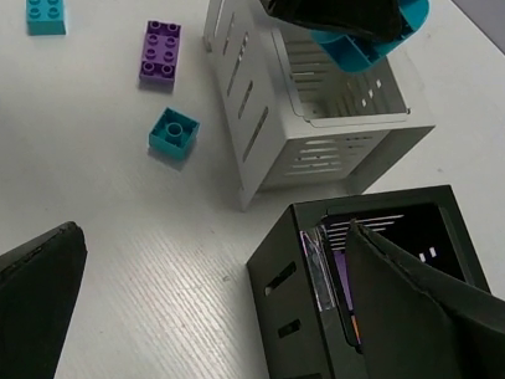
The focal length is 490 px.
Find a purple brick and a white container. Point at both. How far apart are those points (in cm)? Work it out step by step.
Purple brick: at (161, 42), depth: about 44.5 cm
White container: at (310, 123), depth: about 30.1 cm
Offset in the image plane: about 14.6 cm
Depth offset = 44.5 - 30.1 = 14.4 cm
Distance = sqrt(offset in the image plane^2 + depth offset^2) = sqrt(14.6^2 + 14.4^2) = 20.5 cm
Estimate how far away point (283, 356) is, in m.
0.32
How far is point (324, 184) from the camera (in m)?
0.43
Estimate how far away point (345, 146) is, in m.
0.34
